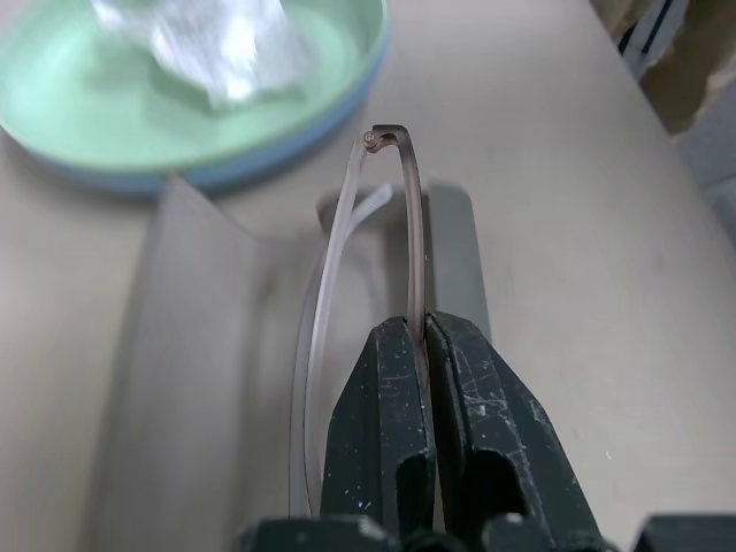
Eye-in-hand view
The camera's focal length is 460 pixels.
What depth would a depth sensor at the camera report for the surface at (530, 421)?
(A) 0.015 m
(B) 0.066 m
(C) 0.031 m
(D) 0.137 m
B
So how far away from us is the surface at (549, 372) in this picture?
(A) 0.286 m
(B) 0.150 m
B
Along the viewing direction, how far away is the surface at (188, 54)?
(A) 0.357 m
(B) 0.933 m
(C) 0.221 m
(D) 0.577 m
C
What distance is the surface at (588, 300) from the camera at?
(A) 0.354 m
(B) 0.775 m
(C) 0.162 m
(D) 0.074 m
C
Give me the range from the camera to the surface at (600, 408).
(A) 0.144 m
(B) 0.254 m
A
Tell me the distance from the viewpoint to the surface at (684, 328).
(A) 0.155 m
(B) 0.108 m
A
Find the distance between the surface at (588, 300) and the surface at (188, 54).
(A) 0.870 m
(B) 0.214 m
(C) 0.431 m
B
